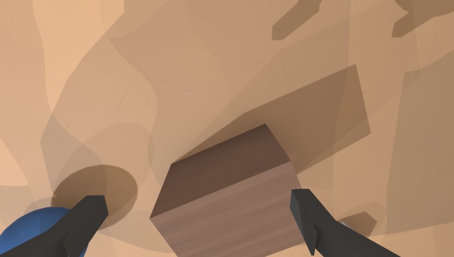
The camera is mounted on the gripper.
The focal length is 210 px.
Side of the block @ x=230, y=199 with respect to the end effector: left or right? right
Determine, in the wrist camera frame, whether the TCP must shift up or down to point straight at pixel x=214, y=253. down
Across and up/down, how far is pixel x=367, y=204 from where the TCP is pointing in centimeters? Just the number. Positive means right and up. 16.2, -8.9
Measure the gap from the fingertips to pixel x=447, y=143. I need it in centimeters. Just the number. 24.9
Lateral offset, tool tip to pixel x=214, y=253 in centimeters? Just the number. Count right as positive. 0.4
